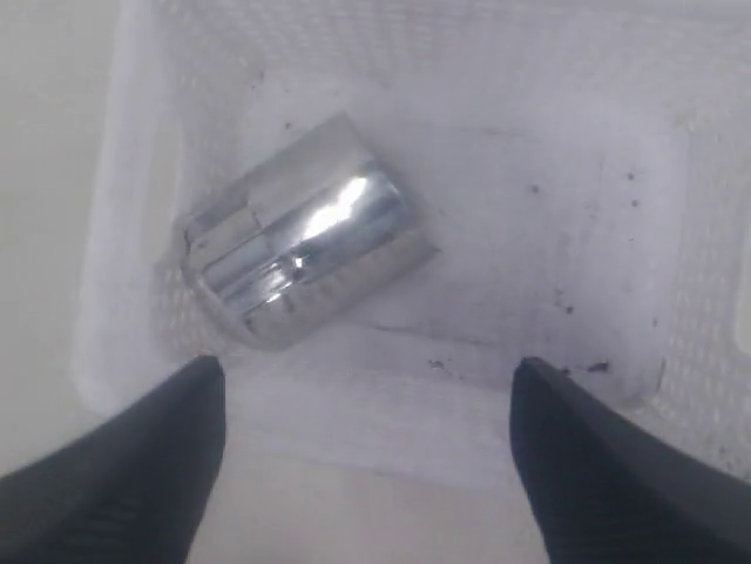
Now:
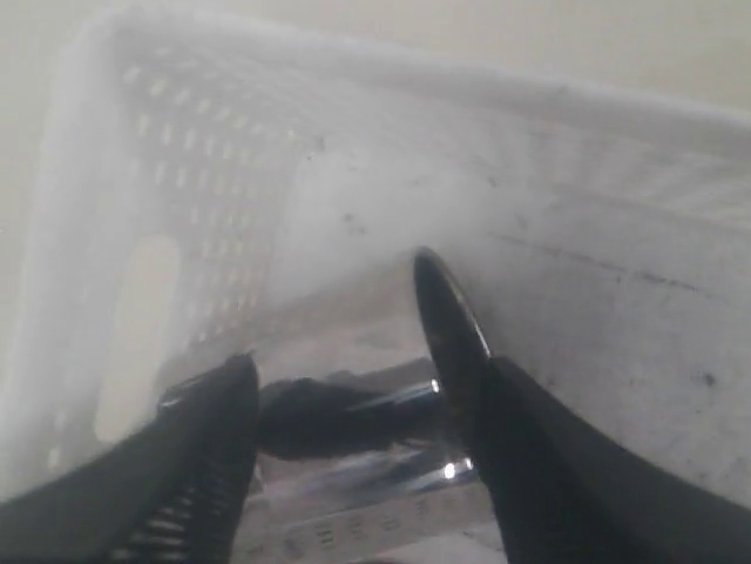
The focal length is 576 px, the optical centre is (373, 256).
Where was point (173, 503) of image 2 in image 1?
on the gripper
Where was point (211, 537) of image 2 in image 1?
on the gripper
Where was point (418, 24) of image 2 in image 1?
out of view
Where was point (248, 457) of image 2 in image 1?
on the gripper
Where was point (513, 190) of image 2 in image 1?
[399, 89]
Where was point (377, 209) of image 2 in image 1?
[308, 117]
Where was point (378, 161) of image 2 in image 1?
[304, 83]
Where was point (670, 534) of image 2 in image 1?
on the gripper
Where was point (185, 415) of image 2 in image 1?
on the gripper
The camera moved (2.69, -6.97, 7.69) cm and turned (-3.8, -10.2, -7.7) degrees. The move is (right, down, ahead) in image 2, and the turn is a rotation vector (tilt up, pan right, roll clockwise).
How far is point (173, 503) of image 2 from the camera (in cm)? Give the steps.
Same point in image 1: it moves with the camera, so can't triangulate
Depth ~ 7.1 cm
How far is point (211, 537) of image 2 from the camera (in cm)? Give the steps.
Same point in image 1: it moves with the camera, so can't triangulate
Depth ~ 8.8 cm
